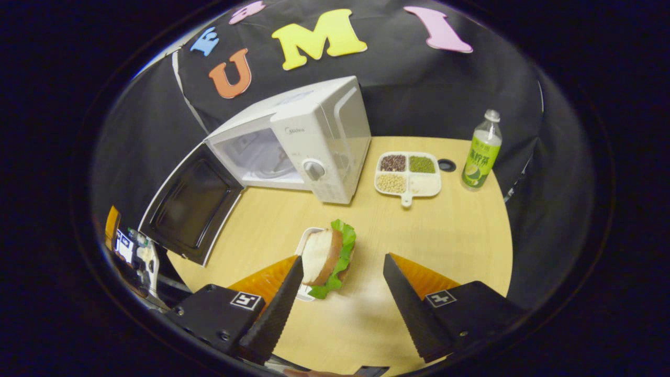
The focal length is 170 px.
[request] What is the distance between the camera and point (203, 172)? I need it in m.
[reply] 0.399 m or so.
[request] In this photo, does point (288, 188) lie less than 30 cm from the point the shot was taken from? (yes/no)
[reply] no
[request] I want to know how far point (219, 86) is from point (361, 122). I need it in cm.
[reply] roughly 76.8 cm
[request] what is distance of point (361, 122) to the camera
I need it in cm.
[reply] The depth is 41.8 cm.
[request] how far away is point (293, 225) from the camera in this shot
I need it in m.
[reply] It's roughly 0.390 m from the lens.
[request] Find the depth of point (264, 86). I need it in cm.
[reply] 52.8 cm, roughly.
